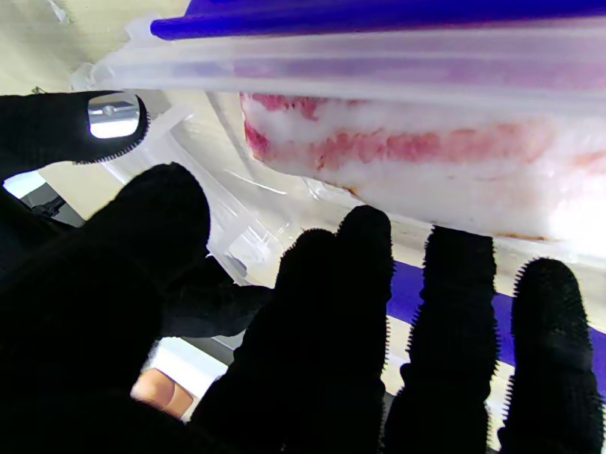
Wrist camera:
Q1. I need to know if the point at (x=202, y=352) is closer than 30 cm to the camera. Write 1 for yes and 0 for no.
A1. 0

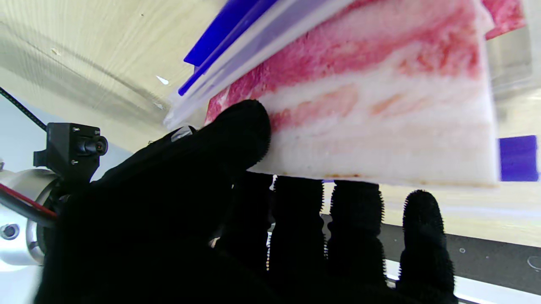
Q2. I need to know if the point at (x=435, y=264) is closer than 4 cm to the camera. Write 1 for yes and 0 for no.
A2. 0

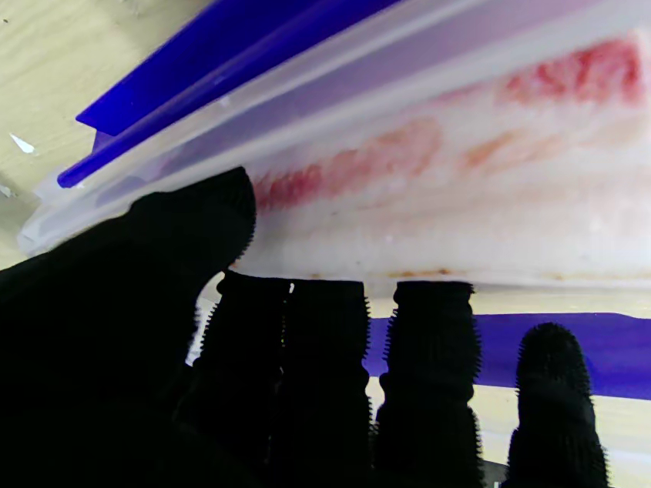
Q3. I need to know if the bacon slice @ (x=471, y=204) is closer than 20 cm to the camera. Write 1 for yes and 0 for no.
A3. 1

